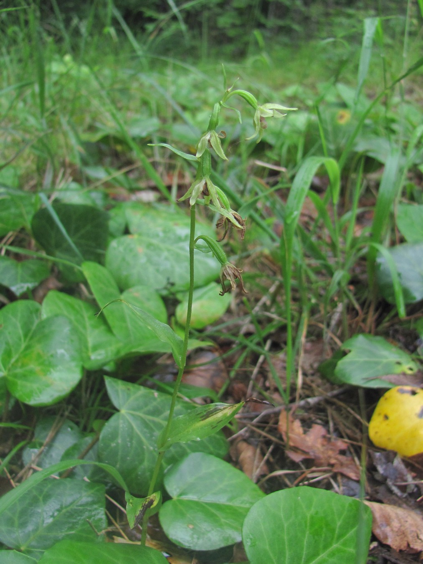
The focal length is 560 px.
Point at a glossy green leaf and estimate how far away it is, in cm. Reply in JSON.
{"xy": [144, 433], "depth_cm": 34.8}
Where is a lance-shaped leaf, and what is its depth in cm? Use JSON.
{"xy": [198, 424], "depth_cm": 28.0}
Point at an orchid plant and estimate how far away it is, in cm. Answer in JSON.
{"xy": [228, 271], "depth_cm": 26.3}
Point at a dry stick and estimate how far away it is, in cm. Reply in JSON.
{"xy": [283, 407], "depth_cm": 41.9}
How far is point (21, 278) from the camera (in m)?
0.441
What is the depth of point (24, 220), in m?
0.470
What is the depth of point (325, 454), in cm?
38.7
